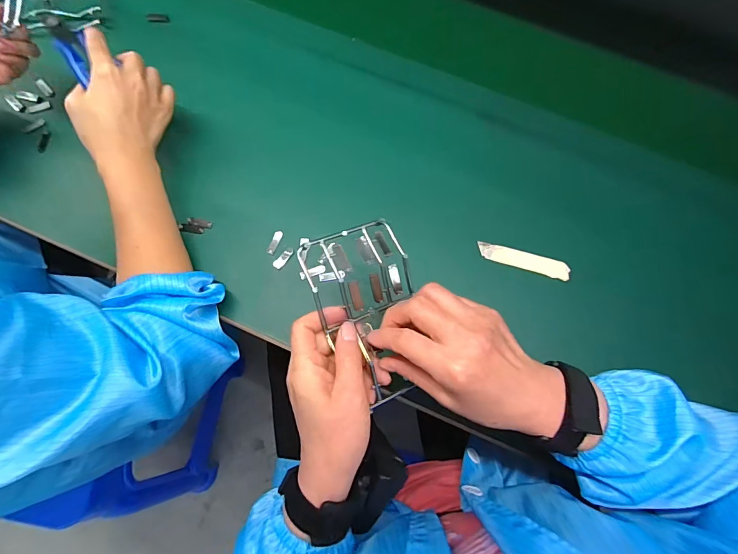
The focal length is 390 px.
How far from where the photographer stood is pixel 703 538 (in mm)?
262

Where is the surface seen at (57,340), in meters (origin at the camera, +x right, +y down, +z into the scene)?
(-0.236, 0.048, 0.299)

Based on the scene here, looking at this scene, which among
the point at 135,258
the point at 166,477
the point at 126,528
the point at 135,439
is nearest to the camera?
the point at 135,258

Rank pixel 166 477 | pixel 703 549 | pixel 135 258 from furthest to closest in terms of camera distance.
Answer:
1. pixel 166 477
2. pixel 135 258
3. pixel 703 549

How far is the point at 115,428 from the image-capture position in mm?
321

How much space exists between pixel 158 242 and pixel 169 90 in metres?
0.172

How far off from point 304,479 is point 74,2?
64.9 cm

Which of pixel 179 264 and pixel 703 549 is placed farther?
pixel 179 264

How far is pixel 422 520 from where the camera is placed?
12.98 inches

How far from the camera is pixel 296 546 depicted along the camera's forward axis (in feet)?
0.920

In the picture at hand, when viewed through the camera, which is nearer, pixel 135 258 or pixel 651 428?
pixel 651 428

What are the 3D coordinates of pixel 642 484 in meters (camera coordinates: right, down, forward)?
(0.199, 0.150, 0.286)

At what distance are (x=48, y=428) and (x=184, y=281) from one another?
0.145 meters

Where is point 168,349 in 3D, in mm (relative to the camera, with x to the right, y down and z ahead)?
(-183, 66, 359)

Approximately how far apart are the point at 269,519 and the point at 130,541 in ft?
3.674

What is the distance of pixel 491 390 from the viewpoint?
27.0 centimetres

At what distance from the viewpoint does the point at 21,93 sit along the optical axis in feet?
1.563

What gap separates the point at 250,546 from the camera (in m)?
0.289

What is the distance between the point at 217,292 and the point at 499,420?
0.283 m

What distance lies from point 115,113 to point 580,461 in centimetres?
50.4

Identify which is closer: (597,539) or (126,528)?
(597,539)

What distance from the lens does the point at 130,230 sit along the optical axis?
37.2cm

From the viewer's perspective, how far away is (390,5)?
544 millimetres
